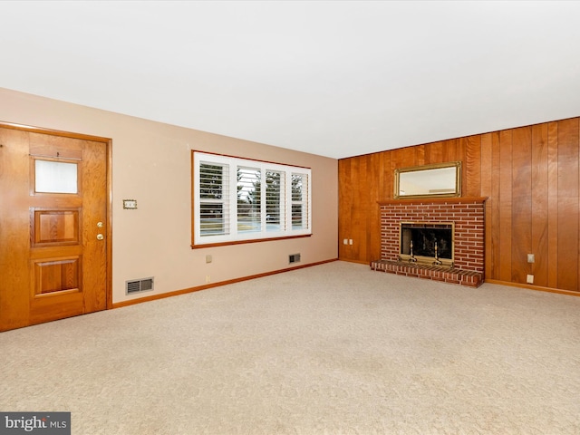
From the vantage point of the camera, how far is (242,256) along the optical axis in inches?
189

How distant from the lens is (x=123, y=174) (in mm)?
3555

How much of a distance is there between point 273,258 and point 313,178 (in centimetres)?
192

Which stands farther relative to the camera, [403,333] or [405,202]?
[405,202]

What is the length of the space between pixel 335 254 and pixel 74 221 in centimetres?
491

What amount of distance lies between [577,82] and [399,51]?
79.9 inches

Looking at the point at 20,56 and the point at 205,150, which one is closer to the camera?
the point at 20,56

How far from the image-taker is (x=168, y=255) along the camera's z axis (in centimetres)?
395

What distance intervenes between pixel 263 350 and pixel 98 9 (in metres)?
2.66

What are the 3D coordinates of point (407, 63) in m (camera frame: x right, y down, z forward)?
(0.97, -1.28, 2.38)

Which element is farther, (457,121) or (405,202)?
(405,202)

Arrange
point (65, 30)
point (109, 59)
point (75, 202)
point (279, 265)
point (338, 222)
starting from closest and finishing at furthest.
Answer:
1. point (65, 30)
2. point (109, 59)
3. point (75, 202)
4. point (279, 265)
5. point (338, 222)

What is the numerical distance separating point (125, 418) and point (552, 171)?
18.2 ft

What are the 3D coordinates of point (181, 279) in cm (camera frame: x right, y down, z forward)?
(-154, 88, 409)

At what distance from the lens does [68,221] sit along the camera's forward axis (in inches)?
127

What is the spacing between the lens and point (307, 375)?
2068 mm

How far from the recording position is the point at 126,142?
11.7 feet

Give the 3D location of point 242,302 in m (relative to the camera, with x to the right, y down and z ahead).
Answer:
(-0.62, 1.10, 3.71)

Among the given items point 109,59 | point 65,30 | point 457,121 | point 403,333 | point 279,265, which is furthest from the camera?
point 279,265

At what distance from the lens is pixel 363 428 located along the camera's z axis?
157cm

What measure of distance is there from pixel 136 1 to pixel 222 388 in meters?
2.46

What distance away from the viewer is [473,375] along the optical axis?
2055 mm

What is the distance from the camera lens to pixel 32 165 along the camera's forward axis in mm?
2998
